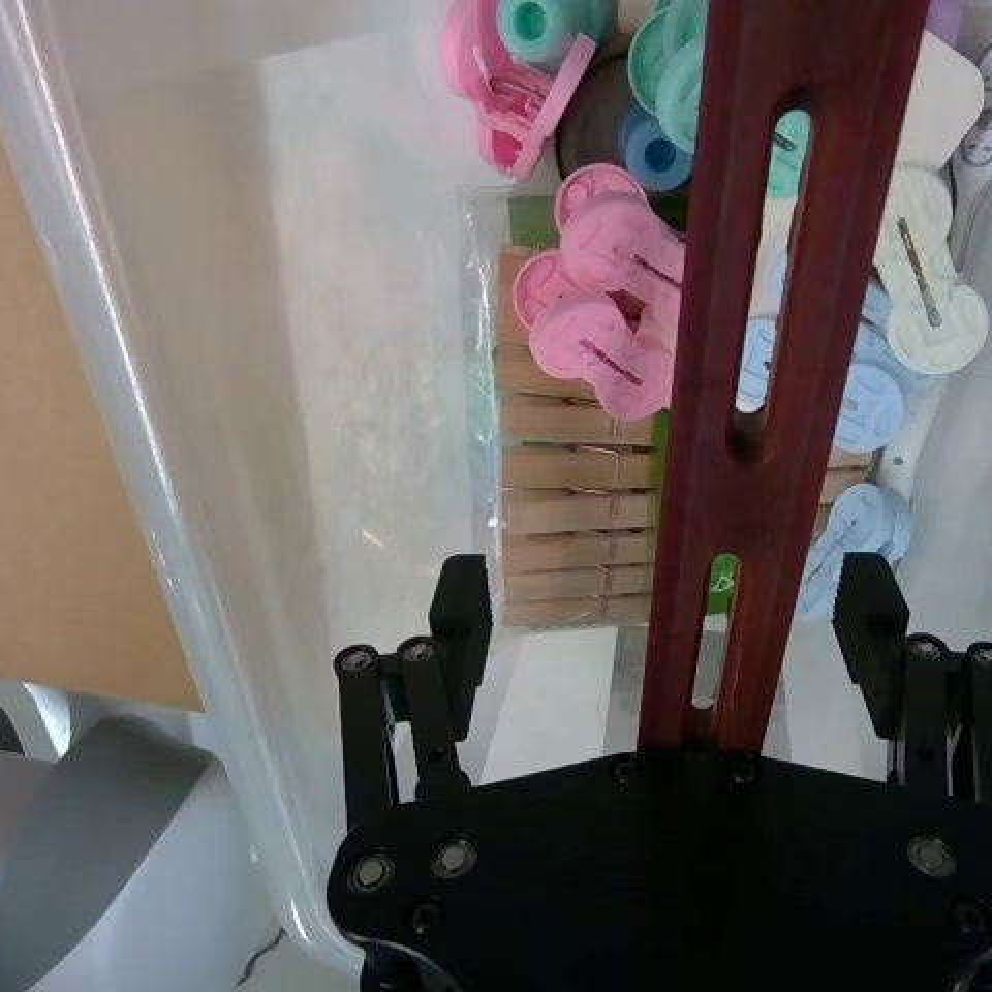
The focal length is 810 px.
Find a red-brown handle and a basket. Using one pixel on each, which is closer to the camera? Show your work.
Red-brown handle: pixel (790, 350), depth ≈ 9.9 cm
Basket: pixel (139, 412), depth ≈ 12.4 cm
Comparison: 9.9 < 12.4
Closer to the camera: red-brown handle
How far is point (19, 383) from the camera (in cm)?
35.6
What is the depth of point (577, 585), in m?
0.275
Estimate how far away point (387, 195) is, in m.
0.228
